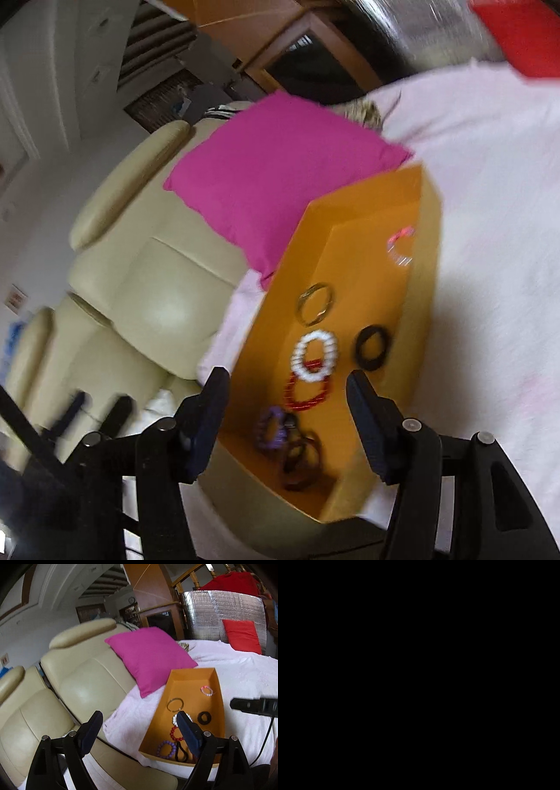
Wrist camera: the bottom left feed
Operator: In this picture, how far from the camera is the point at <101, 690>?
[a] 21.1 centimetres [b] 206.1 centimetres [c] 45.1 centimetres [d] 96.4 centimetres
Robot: [c] 45.1 centimetres
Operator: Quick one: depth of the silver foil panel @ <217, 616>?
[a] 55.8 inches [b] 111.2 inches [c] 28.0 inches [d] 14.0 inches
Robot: [c] 28.0 inches
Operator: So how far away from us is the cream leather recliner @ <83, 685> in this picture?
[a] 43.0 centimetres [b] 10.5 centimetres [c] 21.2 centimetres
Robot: [a] 43.0 centimetres
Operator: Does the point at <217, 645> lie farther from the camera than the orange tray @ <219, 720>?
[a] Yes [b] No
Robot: [a] Yes
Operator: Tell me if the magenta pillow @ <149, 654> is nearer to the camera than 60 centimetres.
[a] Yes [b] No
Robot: [a] Yes
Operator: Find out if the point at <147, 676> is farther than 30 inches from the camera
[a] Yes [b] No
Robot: [b] No
